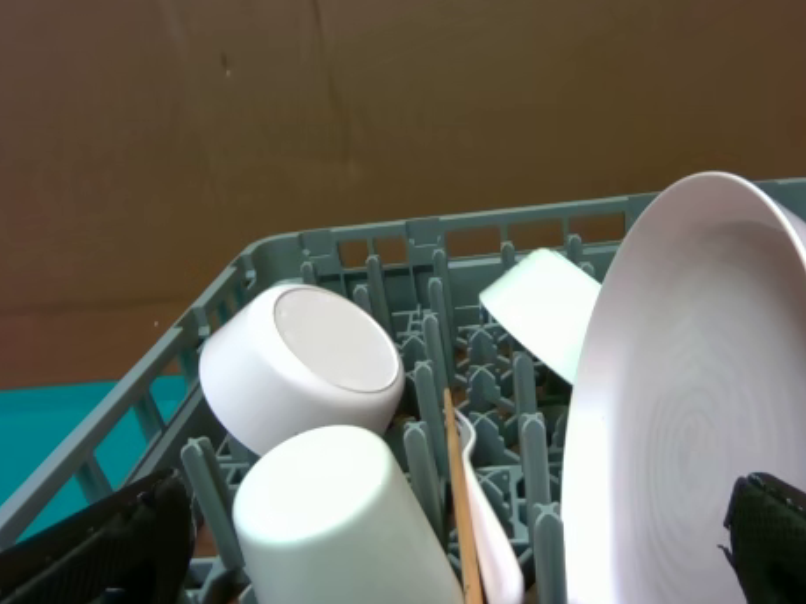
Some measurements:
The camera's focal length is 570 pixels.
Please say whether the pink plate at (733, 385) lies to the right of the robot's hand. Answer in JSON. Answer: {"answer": true}
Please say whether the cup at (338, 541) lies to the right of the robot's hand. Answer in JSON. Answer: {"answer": false}
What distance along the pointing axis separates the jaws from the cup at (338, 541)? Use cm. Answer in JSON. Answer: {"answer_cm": 5.4}
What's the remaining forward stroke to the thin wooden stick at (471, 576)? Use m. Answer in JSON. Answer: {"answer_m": 0.094}
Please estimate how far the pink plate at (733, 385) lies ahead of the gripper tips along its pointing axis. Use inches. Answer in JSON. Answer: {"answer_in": 4.0}
